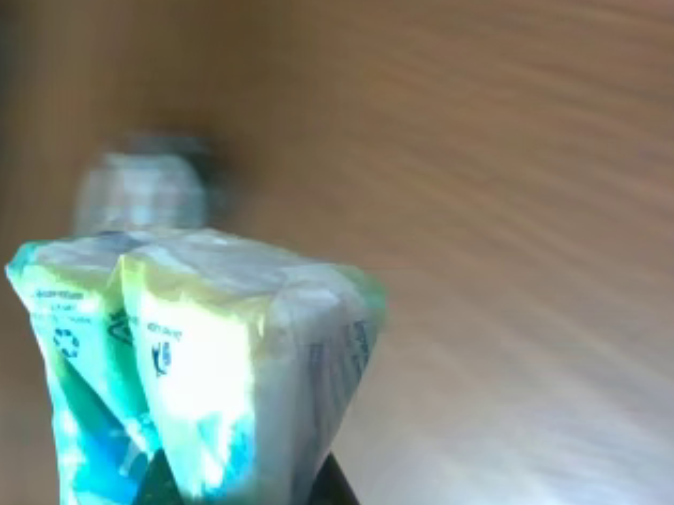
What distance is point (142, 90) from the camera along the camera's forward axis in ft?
1.15

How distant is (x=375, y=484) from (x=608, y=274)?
0.355 ft

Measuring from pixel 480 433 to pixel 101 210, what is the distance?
0.667 ft

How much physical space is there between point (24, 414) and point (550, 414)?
346mm

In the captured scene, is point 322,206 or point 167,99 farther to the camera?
point 167,99

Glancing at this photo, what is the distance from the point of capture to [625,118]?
0.20 m

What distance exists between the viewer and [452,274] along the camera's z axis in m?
0.23

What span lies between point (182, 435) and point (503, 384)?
16.1 cm

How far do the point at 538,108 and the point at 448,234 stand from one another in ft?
0.15

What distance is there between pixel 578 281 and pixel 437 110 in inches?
2.81

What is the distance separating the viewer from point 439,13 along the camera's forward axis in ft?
0.78

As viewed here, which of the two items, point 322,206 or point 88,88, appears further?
point 88,88

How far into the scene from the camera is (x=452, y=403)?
234 millimetres

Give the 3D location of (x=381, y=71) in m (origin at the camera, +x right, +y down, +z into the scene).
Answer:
(0.015, -0.064, 0.252)

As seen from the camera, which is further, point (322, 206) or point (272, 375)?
point (322, 206)

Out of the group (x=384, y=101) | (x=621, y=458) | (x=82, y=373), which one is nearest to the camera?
(x=82, y=373)

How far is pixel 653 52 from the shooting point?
0.20 m

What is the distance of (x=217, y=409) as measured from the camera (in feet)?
0.24

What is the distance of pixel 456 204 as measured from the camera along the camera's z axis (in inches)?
9.18

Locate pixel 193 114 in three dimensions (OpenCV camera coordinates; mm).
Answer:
(-68, -65, 321)

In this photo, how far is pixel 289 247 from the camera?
0.28m

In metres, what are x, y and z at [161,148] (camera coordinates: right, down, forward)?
(-0.085, -0.050, 0.326)

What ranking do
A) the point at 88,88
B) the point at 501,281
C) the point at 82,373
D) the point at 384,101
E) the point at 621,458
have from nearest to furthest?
the point at 82,373 < the point at 621,458 < the point at 501,281 < the point at 384,101 < the point at 88,88
